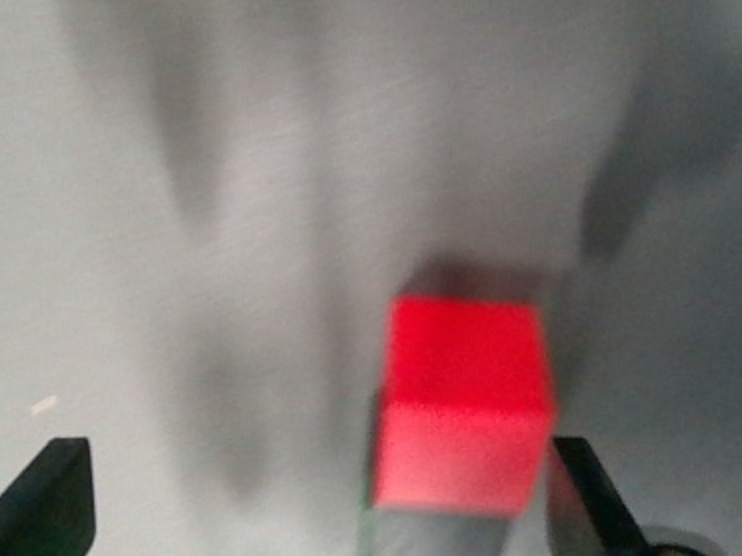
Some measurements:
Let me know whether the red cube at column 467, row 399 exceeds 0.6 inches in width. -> Yes.
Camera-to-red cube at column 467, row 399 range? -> About 6.2 inches.
